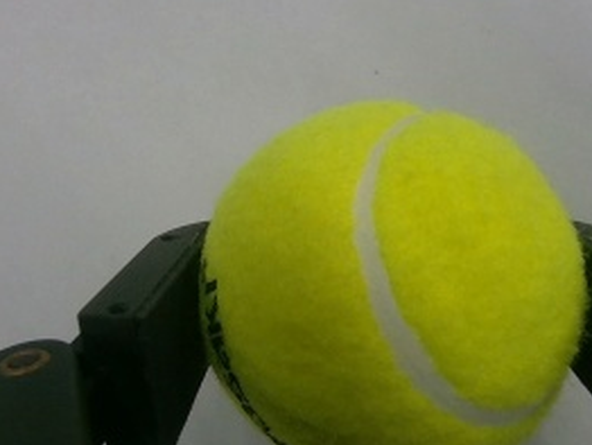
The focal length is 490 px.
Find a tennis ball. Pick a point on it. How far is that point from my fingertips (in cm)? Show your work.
Where the fingertips would meet: at (385, 301), depth ≈ 11.2 cm
Tennis ball: at (392, 269), depth ≈ 6.4 cm
Ahead = object depth − fingertip depth = 6.4 − 11.2 = -4.8 cm
Right of the fingertips ≈ -0.3 cm
Down from the fingertips ≈ -0.8 cm
Straight-line distance = √(ahead² + right² + down²) = √((-4.8)² + (-0.3)² + (-0.8)²) = 4.9 cm
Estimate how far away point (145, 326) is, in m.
0.070
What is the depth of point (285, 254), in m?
0.068
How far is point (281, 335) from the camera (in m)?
0.069
